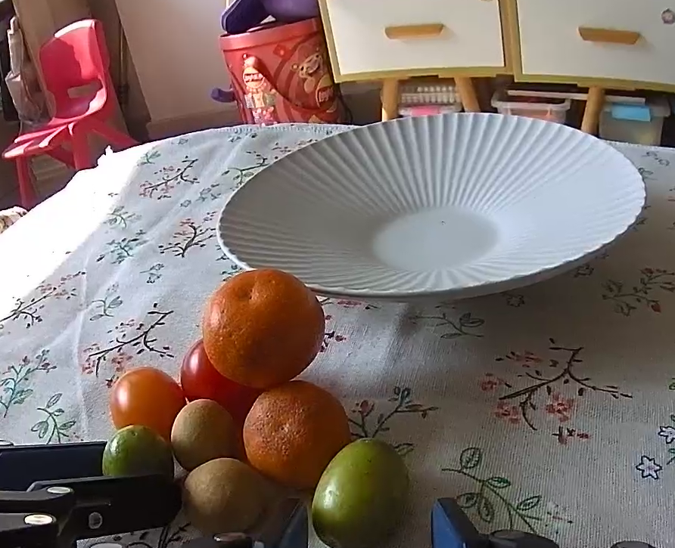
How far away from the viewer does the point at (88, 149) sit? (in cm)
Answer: 127.9 centimetres
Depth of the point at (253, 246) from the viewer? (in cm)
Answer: 26.0 centimetres
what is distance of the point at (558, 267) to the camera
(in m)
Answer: 0.187 metres
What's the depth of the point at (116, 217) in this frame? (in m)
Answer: 0.418 metres
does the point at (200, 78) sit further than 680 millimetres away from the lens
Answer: yes
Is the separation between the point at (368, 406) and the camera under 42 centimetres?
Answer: yes
